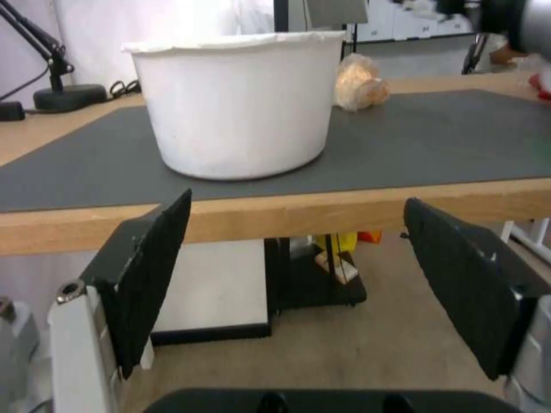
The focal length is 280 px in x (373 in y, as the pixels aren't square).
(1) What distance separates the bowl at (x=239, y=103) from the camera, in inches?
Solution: 9.4 in
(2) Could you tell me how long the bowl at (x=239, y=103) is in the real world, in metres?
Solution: 0.190 m
